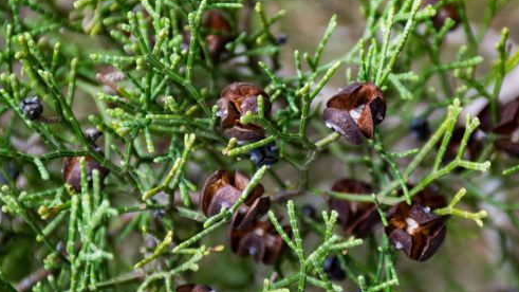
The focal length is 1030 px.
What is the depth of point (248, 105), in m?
0.197
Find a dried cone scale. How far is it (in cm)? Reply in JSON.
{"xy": [418, 225], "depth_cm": 20.1}
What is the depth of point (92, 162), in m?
0.206
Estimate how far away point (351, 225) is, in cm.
21.7
